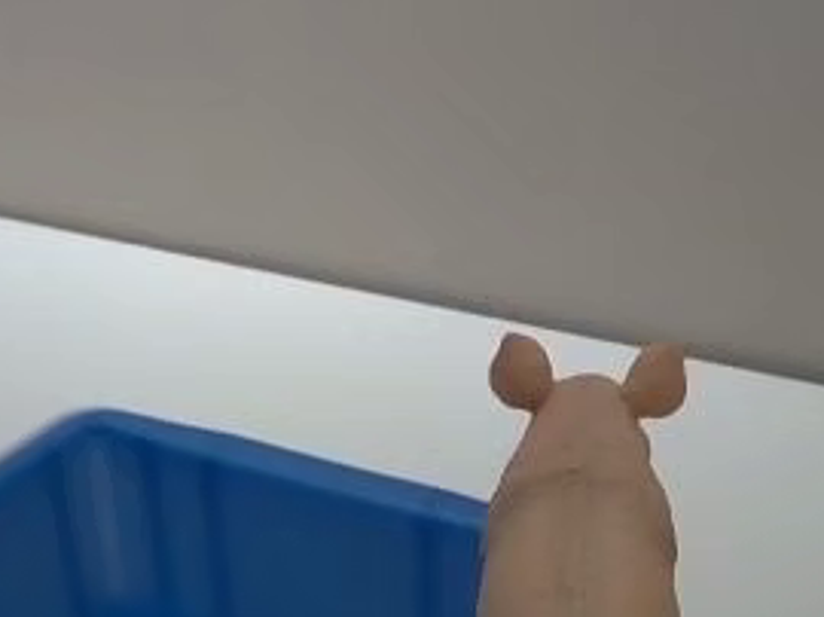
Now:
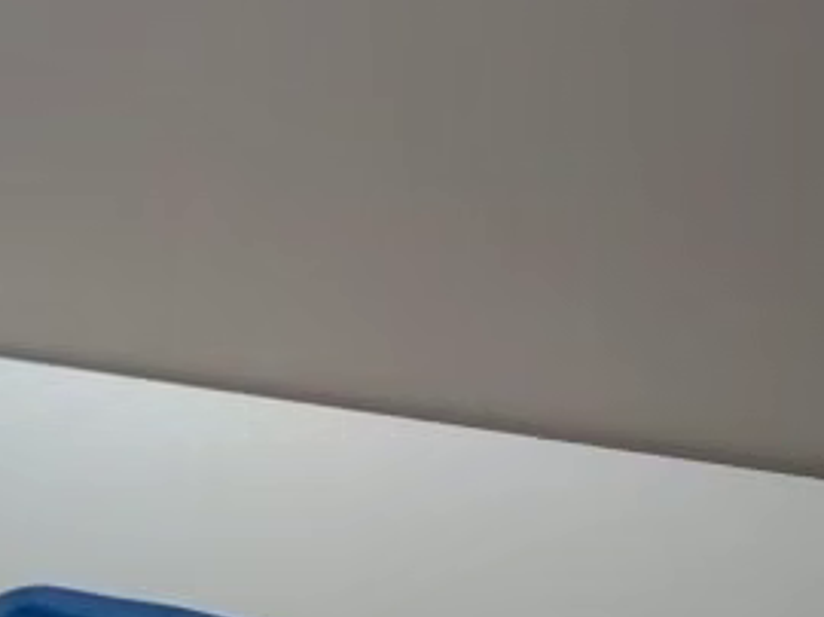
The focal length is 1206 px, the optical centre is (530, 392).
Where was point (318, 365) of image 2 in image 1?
[375, 250]
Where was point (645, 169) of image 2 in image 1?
[706, 74]
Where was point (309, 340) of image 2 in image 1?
[368, 225]
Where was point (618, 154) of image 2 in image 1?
[680, 57]
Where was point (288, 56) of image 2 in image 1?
out of view
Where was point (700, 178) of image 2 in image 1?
[759, 86]
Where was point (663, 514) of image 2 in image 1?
[697, 410]
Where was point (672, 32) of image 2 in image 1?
out of view
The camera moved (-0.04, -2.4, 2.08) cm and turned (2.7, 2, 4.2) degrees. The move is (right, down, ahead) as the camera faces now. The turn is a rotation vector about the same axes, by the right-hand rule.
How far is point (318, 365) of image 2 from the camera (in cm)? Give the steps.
In image 1: (375, 250)
Lens distortion: small
Corrected for the turn = (375, 250) rotated by (-2.7, -2, -4.2) degrees = (325, 320)
Disparity in y = 320 - 365 = -45 px
Pixels from centre = 320 - 392 = -72 px
Depth = (focal length * move down - pixels from centre * move ahead) / disparity = (1206 * (-2.4) - (-72) * 2.08) / (-45) = (-2894.4 - (-149.76)) / (-45) = -2744.64 / (-45) = 61.0 cm
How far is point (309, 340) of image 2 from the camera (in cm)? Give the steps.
In image 1: (368, 225)
Lens distortion: small
Corrected for the turn = (368, 225) rotated by (-2.7, -2, -4.2) degrees = (316, 296)
Disparity in y = 296 - 340 = -44 px
Pixels from centre = 296 - 392 = -96 px
Depth = (focal length * move down - pixels from centre * move ahead) / disparity = (1206 * (-2.4) - (-96) * 2.08) / (-44) = (-2894.4 - (-199.68)) / (-44) = -2694.72 / (-44) = 61.2 cm
